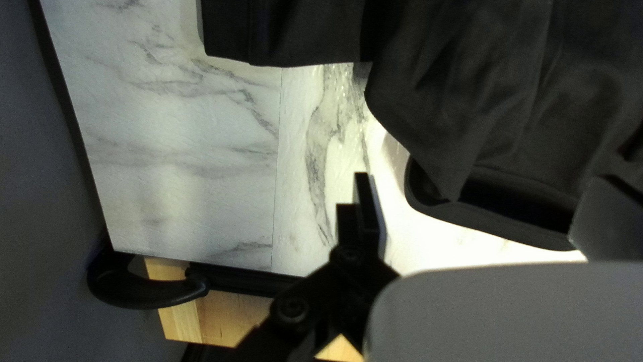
The spot at pixel <491, 320> appears at a camera distance of 66 millimeters.
Of the spot at pixel <615, 151> and the spot at pixel <402, 71>, the one with the larger depth is the spot at pixel <615, 151>.
Along the camera's viewing axis, the spot at pixel <489, 144> is 234 millimeters out.
Between the spot at pixel <163, 162> and the spot at pixel <239, 24>, the object deeper in the scene is the spot at pixel <163, 162>.
From where the picture was taken, the spot at pixel <82, 91> is about 263 millimeters away.
The vector from the spot at pixel <163, 162> to the spot at pixel <489, 144> has a length of 245 millimeters.
